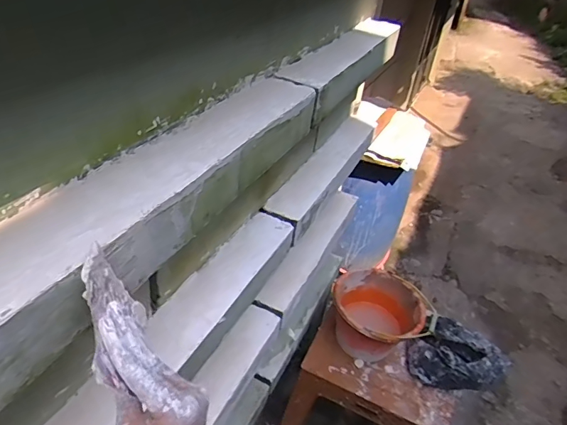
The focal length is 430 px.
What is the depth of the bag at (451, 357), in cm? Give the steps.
Endpoints: (405, 361), (510, 361)
Real size ~ 31.6 cm
Apparent size = 510 - 405 = 105 px
Depth = focal length * real size / apparent size = 430 * 31.6 / 105 = 129.4 cm
